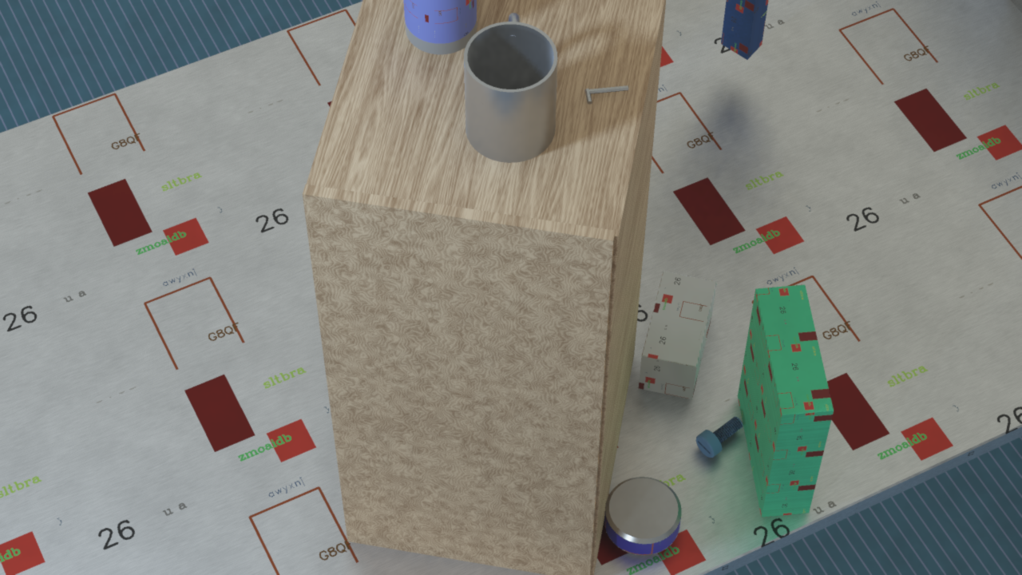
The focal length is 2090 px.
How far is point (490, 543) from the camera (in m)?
2.28
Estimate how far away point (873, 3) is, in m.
2.81
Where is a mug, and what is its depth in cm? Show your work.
Location: (510, 112)
Endpoints: (510, 14), (510, 162)
Size in pixels = 162 − 14 = 148 px
Real size ≈ 12.9 cm
Distance = focal length × real size / size in pixels = 2090 × 12.9 / 148 = 182.2 cm
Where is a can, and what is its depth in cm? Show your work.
Location: (643, 516)
Endpoints: (643, 477), (643, 554)
Size in pixels = 554 − 477 = 77 px
Real size ≈ 8.9 cm
Distance = focal length × real size / size in pixels = 2090 × 8.9 / 77 = 241.6 cm
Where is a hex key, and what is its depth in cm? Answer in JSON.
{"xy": [603, 90], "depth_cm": 188.5}
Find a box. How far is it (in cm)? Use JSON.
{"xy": [784, 400], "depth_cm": 218.6}
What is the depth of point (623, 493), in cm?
233.3
